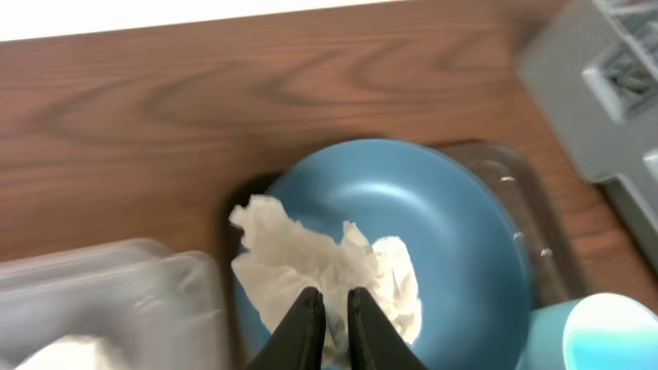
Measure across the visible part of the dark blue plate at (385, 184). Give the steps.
Real size ≈ 18.7 cm
Opposite edges: (336, 145), (521, 348)
Apparent size = sqrt((521 - 336)^2 + (348 - 145)^2) = 275 px
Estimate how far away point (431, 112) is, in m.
0.349
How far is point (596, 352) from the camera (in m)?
0.230
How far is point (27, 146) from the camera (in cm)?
27.3
